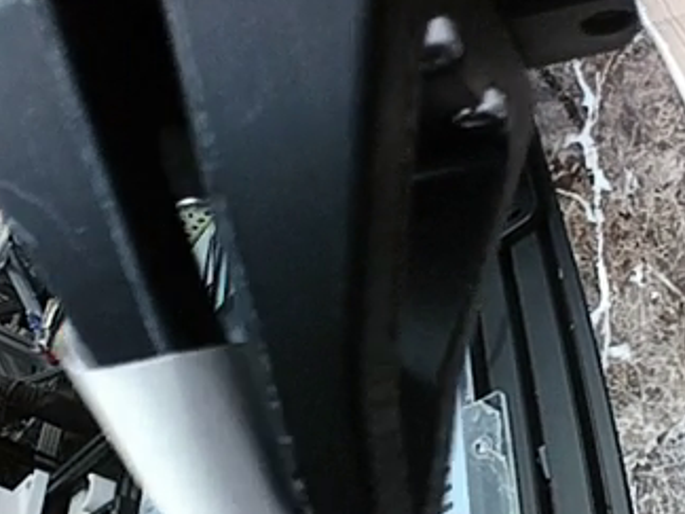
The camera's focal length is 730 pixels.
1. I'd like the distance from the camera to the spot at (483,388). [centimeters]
39.2 cm from the camera.
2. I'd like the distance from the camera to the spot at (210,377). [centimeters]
6.4 cm from the camera.
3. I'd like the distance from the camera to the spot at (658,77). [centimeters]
39.5 cm from the camera.
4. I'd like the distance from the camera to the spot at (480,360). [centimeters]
40.4 cm from the camera.
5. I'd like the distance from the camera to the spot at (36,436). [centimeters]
305.9 cm from the camera.
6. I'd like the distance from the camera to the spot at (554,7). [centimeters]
8.8 cm from the camera.
